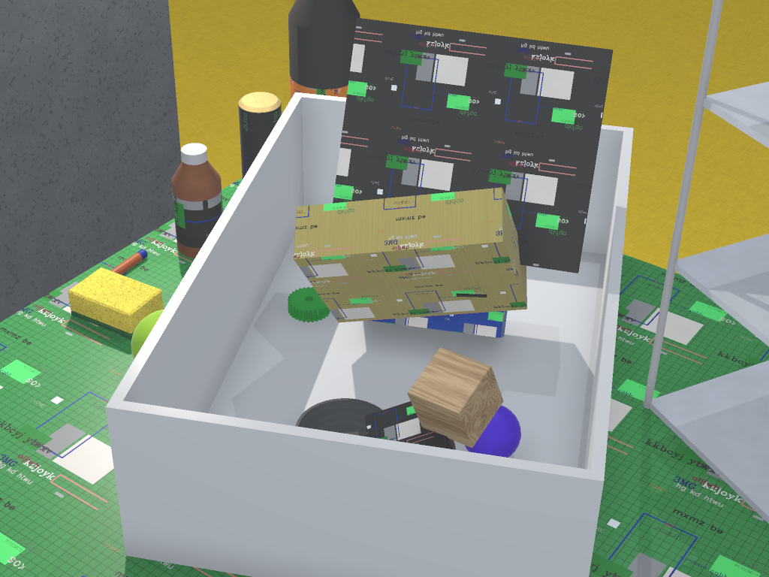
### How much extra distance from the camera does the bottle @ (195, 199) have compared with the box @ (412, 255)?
The extra depth of the bottle @ (195, 199) over the box @ (412, 255) is 0.27 metres.

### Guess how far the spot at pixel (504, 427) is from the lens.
The camera is separated from the spot at pixel (504, 427) by 1.19 metres.

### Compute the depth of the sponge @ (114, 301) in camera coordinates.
The depth at the sponge @ (114, 301) is 1.37 metres.

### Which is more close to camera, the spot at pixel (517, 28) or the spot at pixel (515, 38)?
Measured from the camera, the closer of the spot at pixel (517, 28) and the spot at pixel (515, 38) is the spot at pixel (515, 38).

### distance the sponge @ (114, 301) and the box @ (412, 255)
The direct distance between the sponge @ (114, 301) and the box @ (412, 255) works out to 0.37 metres.

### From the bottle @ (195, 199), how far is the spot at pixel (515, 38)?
The distance separating the bottle @ (195, 199) and the spot at pixel (515, 38) is roughly 0.44 metres.

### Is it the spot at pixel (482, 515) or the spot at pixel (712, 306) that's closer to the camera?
Between the spot at pixel (482, 515) and the spot at pixel (712, 306), the one closer to the camera is the spot at pixel (482, 515).

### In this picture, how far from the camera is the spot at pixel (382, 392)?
The distance from the camera to the spot at pixel (382, 392) is 1.30 metres.

